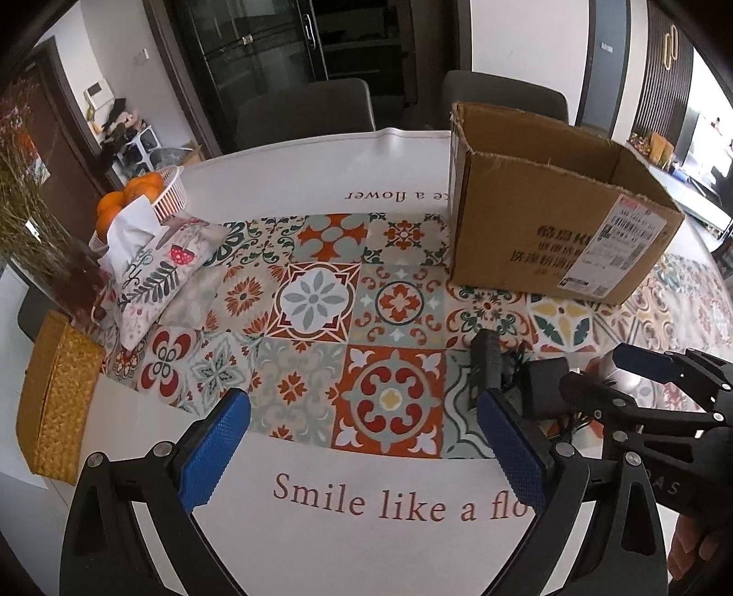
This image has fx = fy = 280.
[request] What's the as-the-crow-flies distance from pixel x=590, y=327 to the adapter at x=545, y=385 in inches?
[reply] 4.7 in
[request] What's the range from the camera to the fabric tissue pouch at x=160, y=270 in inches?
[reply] 12.0 in
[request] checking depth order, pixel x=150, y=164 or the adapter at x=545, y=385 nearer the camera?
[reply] The adapter at x=545, y=385
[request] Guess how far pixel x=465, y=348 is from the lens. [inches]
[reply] 9.9 in
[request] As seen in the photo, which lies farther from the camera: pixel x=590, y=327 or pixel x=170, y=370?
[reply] Pixel x=170, y=370
